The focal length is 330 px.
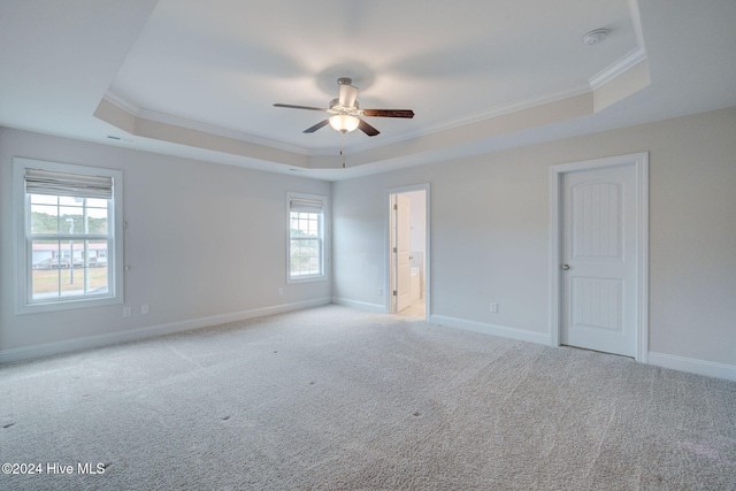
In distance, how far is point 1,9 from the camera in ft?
5.53

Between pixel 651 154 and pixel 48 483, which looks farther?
pixel 651 154

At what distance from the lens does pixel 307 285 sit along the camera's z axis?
6.18 metres

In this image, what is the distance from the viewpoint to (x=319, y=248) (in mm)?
6496

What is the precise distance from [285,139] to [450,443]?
170 inches

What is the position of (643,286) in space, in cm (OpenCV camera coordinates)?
(280, 42, 340)

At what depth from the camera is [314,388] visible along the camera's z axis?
2.89 meters

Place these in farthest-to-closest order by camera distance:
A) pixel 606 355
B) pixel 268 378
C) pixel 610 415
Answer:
1. pixel 606 355
2. pixel 268 378
3. pixel 610 415

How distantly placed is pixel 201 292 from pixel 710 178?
5.99m

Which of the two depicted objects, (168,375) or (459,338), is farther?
(459,338)

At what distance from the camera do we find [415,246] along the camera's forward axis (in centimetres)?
809

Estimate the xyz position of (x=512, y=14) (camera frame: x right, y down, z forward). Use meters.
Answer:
(0.93, -1.48, 2.14)

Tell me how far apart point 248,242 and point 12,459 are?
367 cm

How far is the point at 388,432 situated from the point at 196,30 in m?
3.03

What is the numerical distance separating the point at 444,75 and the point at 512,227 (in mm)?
2205

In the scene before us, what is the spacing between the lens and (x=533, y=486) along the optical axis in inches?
68.5

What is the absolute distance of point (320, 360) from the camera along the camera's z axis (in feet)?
11.6

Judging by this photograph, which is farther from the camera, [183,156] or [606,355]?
[183,156]

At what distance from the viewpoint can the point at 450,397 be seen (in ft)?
8.89

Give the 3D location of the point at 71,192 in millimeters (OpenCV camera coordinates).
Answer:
(-3356, -600, 3787)

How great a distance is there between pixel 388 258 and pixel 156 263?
3.39m

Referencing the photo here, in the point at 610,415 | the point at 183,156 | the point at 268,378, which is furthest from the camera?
the point at 183,156

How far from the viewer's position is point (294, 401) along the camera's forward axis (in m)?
2.65
